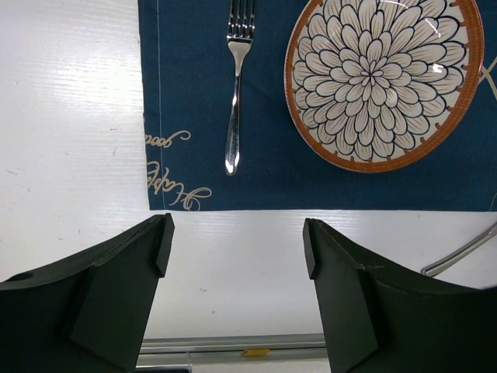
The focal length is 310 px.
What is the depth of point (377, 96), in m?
0.338
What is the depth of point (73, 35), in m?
0.298
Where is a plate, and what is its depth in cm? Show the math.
Position in the image: (382, 73)
Edges: (285, 86), (477, 86)
Size in pixels = 477 - 285 = 192 px
Physical size ~ 20.2 cm
Distance = focal length * physical size / size in pixels = 310 * 20.2 / 192 = 32.6 cm
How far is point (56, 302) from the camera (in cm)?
6.7
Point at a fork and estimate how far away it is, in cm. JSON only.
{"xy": [241, 29], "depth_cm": 30.9}
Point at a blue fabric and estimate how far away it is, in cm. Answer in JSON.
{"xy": [282, 175], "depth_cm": 36.3}
